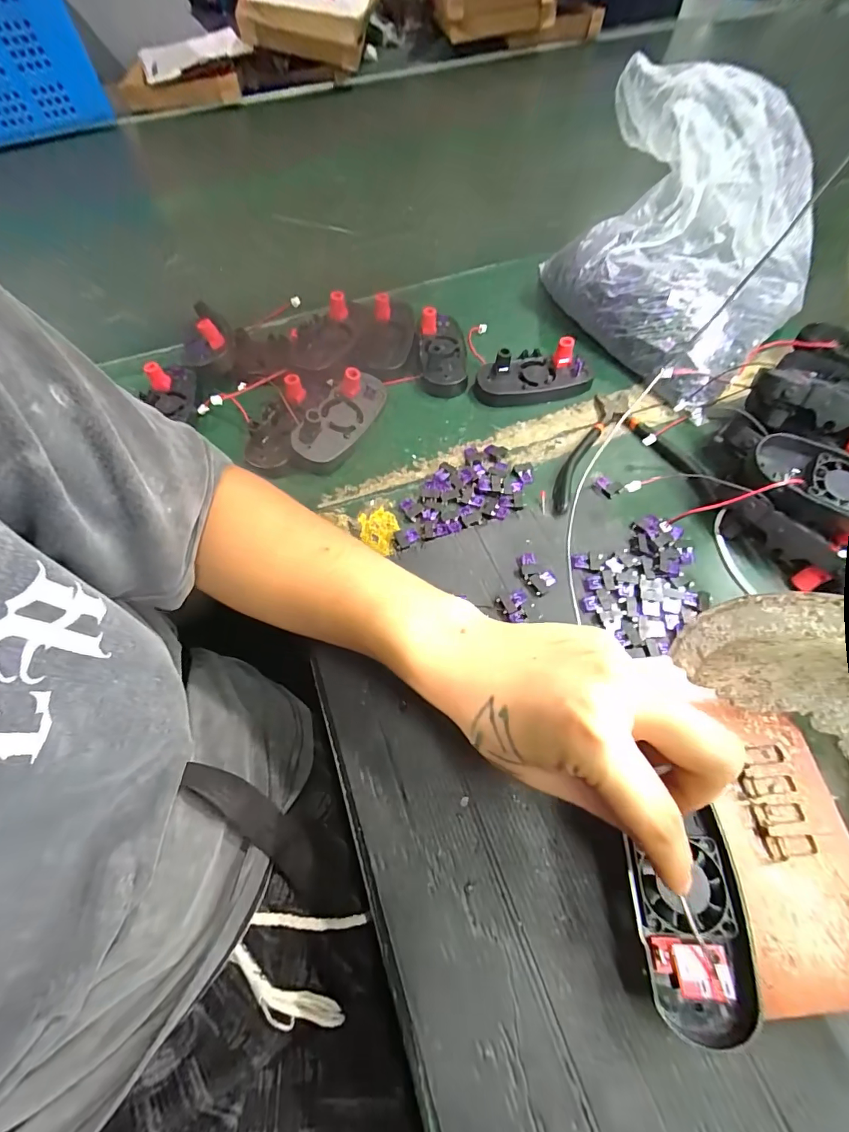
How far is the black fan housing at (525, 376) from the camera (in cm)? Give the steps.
Opposite edges: (472, 389), (587, 366)
Physical size ≈ 11.3 cm
Size in the image = √((587 − 472)² + (389 − 366)²) = 117 px
Focal length ≈ 440 px
Depth = focal length × physical size / size in the image = 440 × 11.3 / 117 = 42.5 cm
